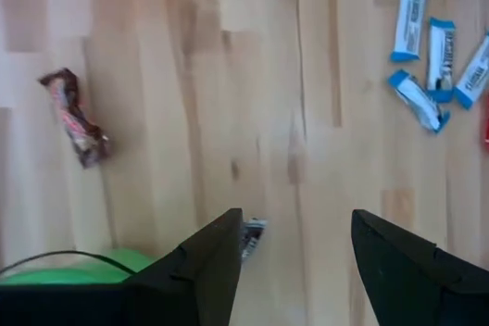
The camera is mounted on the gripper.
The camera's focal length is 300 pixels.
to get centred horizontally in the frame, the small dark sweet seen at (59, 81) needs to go right.
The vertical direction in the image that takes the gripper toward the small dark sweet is up.
